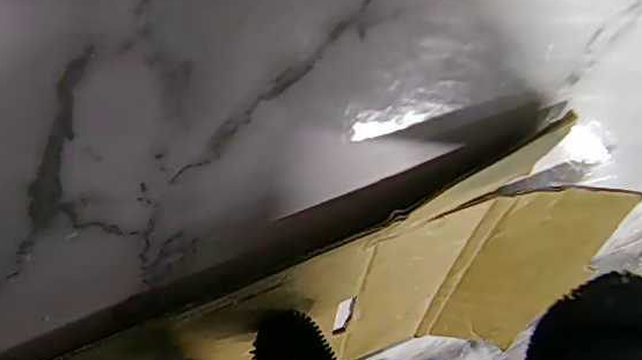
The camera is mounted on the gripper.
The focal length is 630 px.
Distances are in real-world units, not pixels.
the spot at pixel (58, 90) ↔ the spot at pixel (217, 148) distance: 29 mm.
the spot at pixel (502, 123) camera range: 133 mm.
the spot at pixel (64, 269) → the spot at pixel (46, 56) length: 47 mm.
the spot at pixel (504, 159) depth estimate: 138 mm.
